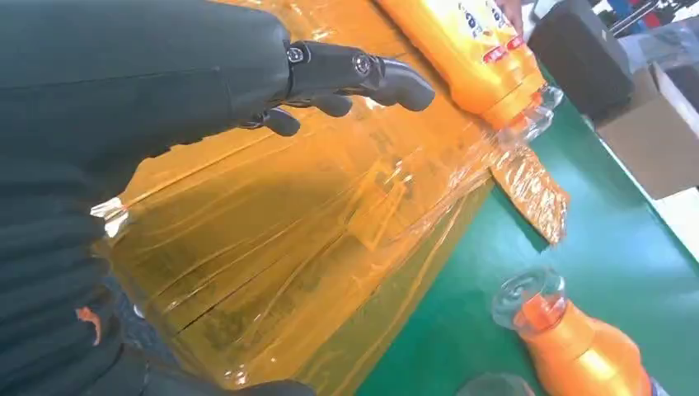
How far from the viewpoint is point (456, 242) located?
32.0 centimetres

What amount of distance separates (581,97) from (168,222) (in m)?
0.784

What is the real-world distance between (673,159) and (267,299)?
0.830m

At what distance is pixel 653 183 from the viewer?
27.96 inches

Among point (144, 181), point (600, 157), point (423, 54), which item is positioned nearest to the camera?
point (144, 181)

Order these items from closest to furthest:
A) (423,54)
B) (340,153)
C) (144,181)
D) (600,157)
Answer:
(144,181), (340,153), (423,54), (600,157)

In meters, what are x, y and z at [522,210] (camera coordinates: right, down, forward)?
(0.191, 0.013, 0.402)

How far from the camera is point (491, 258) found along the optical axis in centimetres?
34.0

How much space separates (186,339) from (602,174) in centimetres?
68.9

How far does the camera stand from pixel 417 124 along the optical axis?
358 mm

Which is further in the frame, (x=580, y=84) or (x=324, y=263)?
(x=580, y=84)

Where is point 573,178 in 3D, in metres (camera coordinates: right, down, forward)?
(0.335, -0.032, 0.538)

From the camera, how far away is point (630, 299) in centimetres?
47.2

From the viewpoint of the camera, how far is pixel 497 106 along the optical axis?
0.385 metres

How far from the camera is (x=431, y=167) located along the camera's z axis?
340 millimetres

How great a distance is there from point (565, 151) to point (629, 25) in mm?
1700

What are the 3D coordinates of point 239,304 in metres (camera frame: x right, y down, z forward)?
(-0.063, 0.056, 0.191)

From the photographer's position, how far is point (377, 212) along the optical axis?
276 mm

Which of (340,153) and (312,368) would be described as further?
(340,153)

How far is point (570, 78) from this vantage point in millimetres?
694

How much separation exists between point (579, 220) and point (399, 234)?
347mm

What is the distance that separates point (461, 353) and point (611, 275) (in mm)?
335
